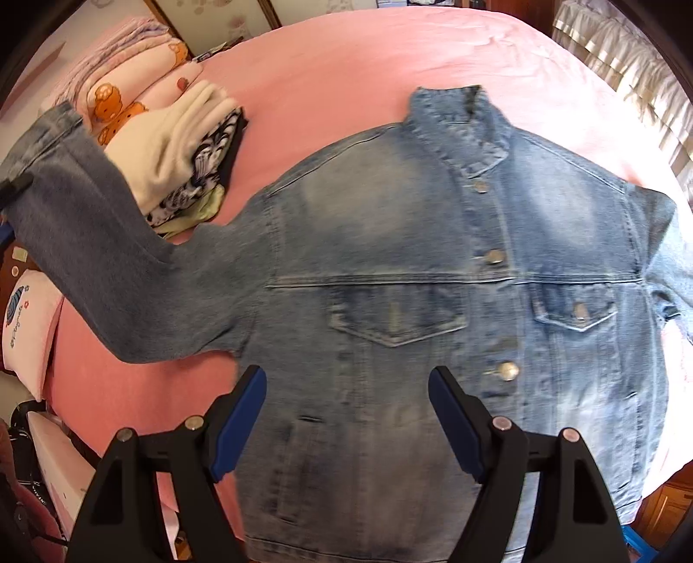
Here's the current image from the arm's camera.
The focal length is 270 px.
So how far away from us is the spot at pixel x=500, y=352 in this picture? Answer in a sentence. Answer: From where the picture was taken, the spot at pixel x=500, y=352 is about 21.0 cm away.
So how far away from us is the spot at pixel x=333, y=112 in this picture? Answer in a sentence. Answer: From where the picture was taken, the spot at pixel x=333, y=112 is about 36.9 cm away.
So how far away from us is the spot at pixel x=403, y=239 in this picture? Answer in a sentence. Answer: From where the picture was taken, the spot at pixel x=403, y=239 is about 25.5 cm away.
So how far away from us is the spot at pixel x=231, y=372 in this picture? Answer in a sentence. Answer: From where the picture was taken, the spot at pixel x=231, y=372 is about 26.4 cm away.
